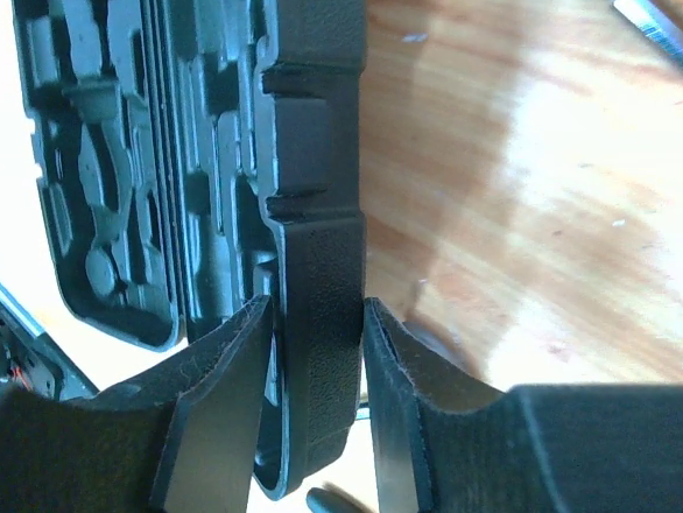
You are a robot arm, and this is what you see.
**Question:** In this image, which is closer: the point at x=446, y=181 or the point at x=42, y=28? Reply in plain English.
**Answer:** The point at x=446, y=181 is nearer the lens.

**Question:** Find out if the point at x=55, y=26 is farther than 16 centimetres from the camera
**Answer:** Yes.

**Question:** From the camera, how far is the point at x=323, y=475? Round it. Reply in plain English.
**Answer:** That's 27 centimetres.

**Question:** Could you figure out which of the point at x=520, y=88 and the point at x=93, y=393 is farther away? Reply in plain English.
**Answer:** I think the point at x=93, y=393.

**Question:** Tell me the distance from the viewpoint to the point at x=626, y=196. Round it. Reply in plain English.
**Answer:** About 16 centimetres from the camera.

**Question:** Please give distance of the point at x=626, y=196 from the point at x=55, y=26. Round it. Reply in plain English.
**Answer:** 28 centimetres

